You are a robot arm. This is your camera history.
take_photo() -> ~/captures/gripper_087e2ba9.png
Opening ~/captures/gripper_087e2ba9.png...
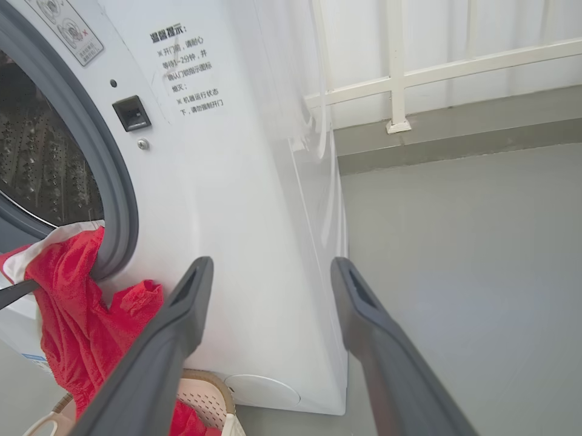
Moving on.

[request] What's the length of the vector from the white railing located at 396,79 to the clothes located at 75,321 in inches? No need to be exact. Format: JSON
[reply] {"result_in": 39}
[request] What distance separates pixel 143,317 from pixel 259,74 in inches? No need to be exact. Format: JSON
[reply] {"result_in": 11}
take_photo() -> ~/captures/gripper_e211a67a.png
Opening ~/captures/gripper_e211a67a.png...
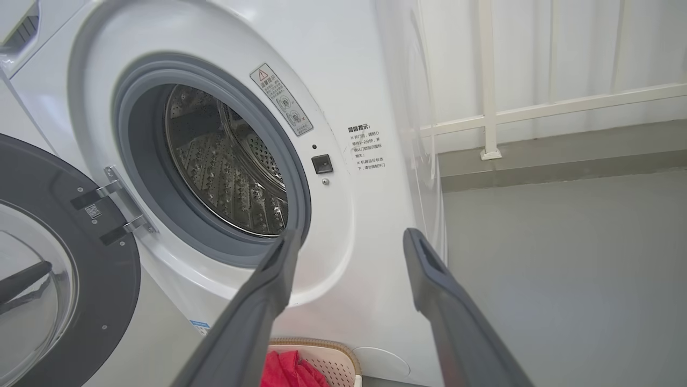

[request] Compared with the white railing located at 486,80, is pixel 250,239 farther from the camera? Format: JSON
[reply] {"result": false}
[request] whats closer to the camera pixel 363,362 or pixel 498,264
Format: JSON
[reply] {"result": "pixel 363,362"}
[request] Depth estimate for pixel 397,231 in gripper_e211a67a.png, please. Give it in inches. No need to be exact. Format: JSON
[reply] {"result_in": 12}
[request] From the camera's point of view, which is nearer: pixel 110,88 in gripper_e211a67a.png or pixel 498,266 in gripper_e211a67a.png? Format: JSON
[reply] {"result": "pixel 110,88 in gripper_e211a67a.png"}
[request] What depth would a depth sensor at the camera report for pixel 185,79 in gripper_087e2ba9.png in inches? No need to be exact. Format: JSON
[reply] {"result_in": 6}
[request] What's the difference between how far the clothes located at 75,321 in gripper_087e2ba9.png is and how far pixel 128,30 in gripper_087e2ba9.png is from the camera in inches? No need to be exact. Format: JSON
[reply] {"result_in": 6}
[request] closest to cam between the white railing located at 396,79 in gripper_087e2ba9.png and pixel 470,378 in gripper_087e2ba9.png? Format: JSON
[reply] {"result": "pixel 470,378 in gripper_087e2ba9.png"}
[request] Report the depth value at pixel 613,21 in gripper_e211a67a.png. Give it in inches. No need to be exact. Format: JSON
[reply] {"result_in": 30}
